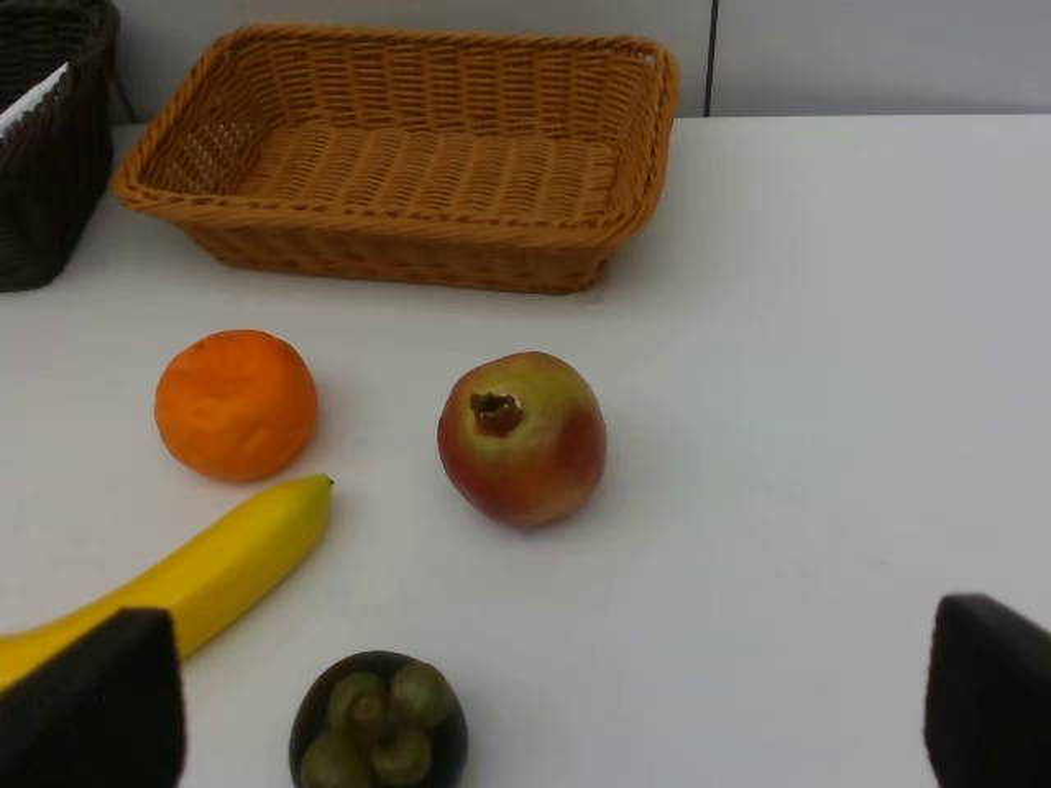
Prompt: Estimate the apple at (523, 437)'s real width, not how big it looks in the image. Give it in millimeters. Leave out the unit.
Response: 70

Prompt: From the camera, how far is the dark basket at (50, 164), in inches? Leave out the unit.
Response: 22.8

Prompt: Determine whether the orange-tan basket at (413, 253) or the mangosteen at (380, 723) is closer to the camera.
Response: mangosteen

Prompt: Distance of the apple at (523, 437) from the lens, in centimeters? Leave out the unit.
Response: 39.7

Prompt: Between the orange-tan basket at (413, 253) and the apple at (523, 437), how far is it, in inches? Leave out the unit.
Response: 7.0

